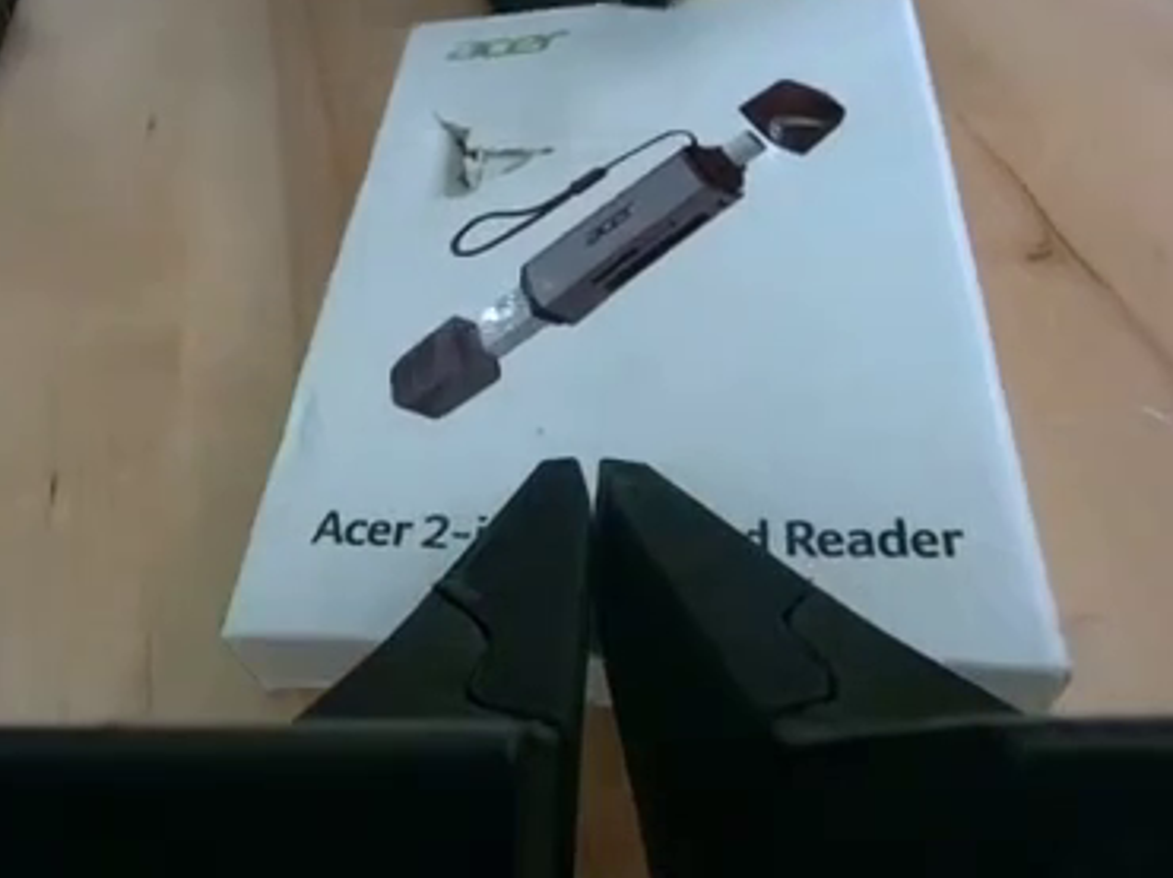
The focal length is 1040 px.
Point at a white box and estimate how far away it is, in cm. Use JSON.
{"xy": [778, 372], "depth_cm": 9.7}
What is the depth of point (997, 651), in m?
0.074
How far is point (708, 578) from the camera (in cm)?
7.8
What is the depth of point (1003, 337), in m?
0.104
